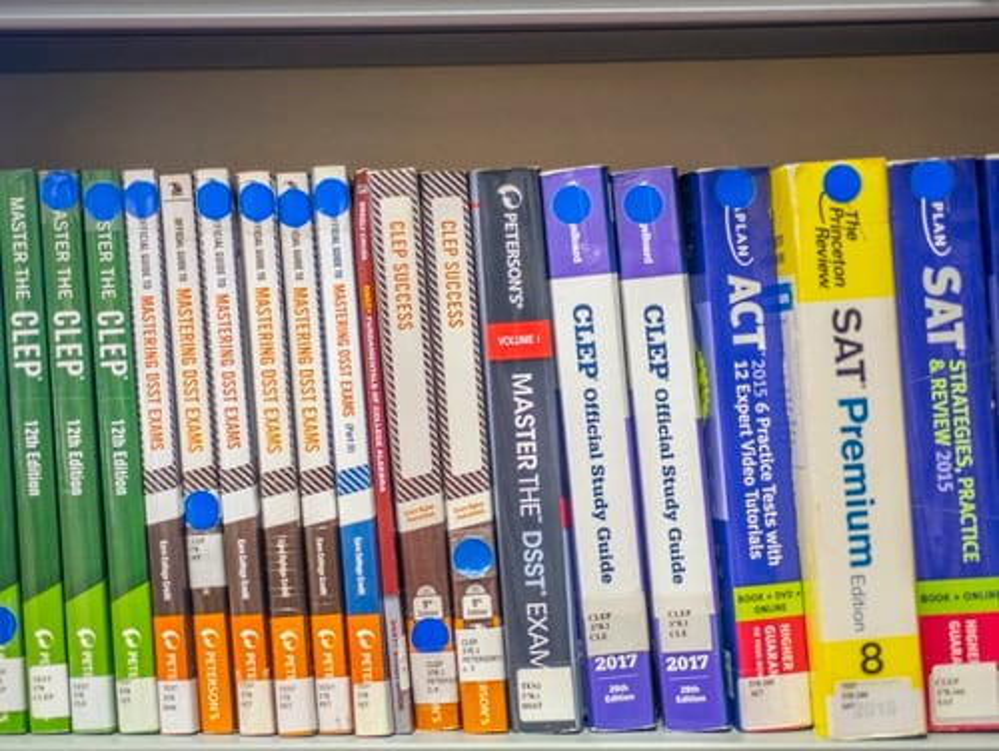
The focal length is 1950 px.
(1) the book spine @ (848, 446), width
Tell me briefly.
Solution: Somewhere near 0.052 m.
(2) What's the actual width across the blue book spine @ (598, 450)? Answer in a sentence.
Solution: My estimate is 0.031 m.
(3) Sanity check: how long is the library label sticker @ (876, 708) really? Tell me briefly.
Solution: close to 0.043 m
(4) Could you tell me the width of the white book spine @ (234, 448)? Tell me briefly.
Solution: Somewhere near 0.016 m.
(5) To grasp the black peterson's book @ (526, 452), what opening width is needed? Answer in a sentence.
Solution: I'd estimate 0.031 m.
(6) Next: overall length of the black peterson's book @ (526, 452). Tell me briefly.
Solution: Around 0.273 m long.
